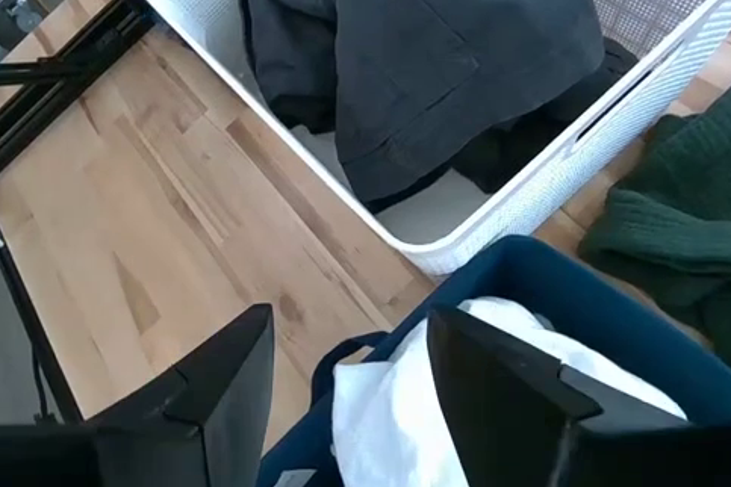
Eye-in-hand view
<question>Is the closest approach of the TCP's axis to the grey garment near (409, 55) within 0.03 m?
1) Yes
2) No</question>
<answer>2)</answer>
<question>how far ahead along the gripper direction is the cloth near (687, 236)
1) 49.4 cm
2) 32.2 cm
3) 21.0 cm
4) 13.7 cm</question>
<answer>3)</answer>
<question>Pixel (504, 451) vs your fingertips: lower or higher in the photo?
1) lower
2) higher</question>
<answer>1)</answer>
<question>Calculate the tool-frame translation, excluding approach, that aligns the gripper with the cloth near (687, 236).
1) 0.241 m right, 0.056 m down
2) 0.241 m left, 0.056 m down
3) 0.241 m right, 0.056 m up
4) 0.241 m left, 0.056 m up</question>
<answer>1)</answer>
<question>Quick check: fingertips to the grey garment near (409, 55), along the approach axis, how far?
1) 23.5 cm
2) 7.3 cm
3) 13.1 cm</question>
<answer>1)</answer>
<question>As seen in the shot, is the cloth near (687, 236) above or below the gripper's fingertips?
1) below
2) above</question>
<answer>2)</answer>
